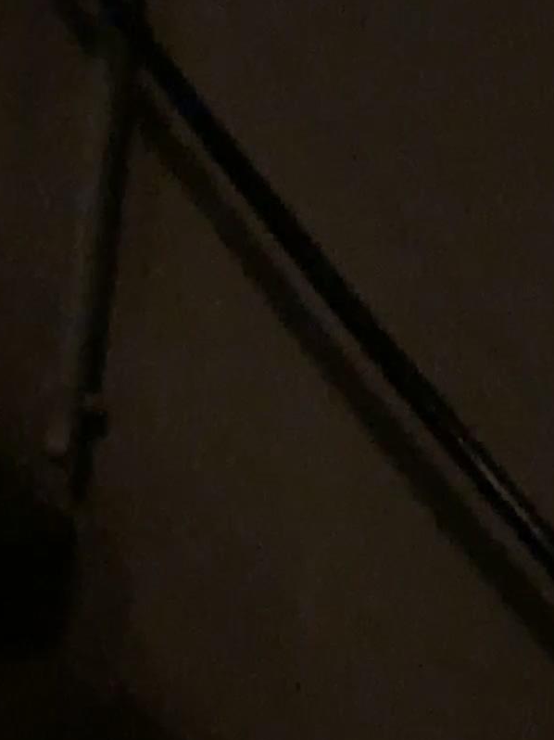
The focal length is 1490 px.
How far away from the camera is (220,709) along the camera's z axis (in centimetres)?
162

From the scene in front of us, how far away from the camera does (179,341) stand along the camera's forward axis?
5.38 ft

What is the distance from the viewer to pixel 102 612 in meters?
1.79

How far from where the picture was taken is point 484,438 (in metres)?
1.30

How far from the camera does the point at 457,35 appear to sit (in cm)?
130

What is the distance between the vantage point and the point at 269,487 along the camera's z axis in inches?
60.5

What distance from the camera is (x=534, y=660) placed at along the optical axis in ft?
4.21

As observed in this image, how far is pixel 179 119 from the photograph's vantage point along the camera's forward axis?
5.27 feet
